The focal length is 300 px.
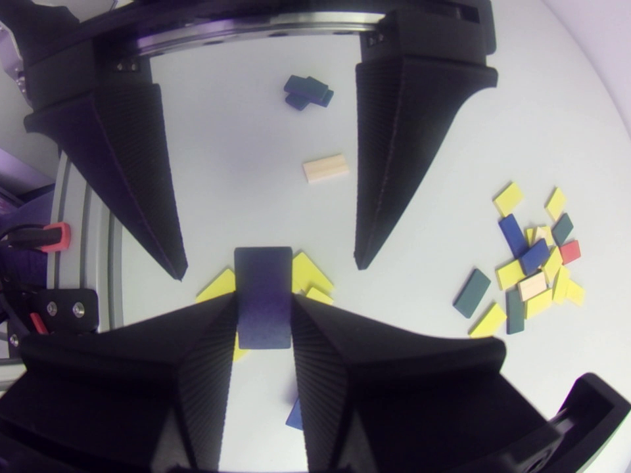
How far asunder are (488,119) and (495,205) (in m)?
0.108

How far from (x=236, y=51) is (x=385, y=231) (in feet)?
1.095

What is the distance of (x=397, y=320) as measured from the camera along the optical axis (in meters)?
0.248

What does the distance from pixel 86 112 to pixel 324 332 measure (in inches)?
3.50

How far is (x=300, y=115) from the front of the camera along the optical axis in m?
0.291

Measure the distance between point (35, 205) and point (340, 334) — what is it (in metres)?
0.649

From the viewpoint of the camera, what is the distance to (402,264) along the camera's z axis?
259mm

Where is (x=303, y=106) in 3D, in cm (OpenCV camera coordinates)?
(-0.9, -13.1, 28.5)

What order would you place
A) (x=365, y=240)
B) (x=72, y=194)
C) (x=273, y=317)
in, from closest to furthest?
(x=365, y=240), (x=273, y=317), (x=72, y=194)

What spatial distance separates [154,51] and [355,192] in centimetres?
22.1

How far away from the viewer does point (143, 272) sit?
0.834 feet

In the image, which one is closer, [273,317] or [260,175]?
[273,317]

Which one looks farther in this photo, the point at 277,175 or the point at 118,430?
the point at 277,175

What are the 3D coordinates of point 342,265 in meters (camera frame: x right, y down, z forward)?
(0.023, 0.025, 0.258)

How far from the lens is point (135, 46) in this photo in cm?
6.6

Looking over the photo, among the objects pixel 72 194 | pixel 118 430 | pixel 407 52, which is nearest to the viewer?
pixel 118 430

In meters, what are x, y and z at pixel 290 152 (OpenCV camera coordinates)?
(-0.023, -0.080, 0.281)

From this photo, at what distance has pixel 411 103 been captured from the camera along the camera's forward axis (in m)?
0.071

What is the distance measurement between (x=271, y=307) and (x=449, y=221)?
208 mm

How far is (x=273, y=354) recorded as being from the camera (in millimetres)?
241

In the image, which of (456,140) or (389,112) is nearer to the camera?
(389,112)

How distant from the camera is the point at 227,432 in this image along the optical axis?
0.732 ft

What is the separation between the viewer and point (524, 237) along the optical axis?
0.859 feet
